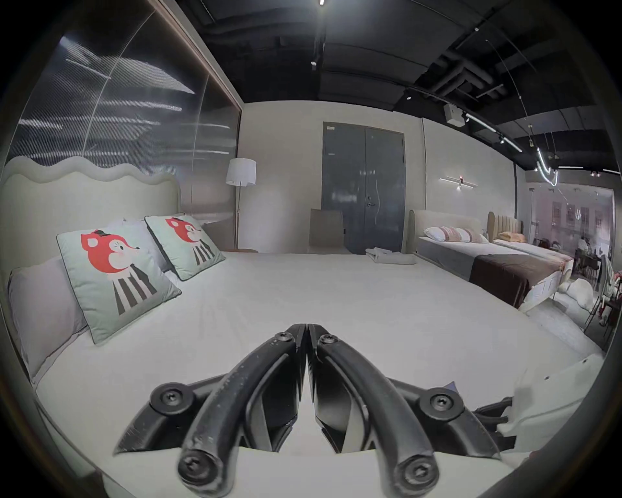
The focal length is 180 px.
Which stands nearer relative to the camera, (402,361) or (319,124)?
(402,361)

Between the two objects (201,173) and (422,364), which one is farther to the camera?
(201,173)

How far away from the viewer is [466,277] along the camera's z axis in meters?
1.554

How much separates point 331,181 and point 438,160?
7.097ft

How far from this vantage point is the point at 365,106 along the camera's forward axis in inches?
97.95

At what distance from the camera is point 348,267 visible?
104.2 cm

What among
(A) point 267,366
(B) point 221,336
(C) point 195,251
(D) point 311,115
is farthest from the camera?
(D) point 311,115

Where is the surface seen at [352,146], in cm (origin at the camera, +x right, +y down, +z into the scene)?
(66.6, -165.6, 264.7)

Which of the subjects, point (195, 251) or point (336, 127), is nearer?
point (195, 251)

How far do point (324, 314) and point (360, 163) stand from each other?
2770mm

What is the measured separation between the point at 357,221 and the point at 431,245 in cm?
121.7

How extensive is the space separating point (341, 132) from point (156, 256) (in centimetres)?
297.0

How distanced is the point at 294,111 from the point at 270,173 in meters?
1.178

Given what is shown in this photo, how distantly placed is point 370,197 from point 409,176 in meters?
0.871

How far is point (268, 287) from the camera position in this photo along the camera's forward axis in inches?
29.23

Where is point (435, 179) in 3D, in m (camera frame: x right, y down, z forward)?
(2.294, -1.277, 2.747)

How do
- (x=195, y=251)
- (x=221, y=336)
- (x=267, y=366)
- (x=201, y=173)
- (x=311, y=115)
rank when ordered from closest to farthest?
(x=267, y=366), (x=221, y=336), (x=195, y=251), (x=201, y=173), (x=311, y=115)

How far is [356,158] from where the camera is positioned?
269.1 centimetres

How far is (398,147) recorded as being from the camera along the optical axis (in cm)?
265.8

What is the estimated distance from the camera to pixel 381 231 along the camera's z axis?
9.692 ft

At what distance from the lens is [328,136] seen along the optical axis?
2.600 m

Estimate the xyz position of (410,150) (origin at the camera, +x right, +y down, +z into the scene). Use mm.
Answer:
(1759, -1747, 2669)

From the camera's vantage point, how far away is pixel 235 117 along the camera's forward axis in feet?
7.541
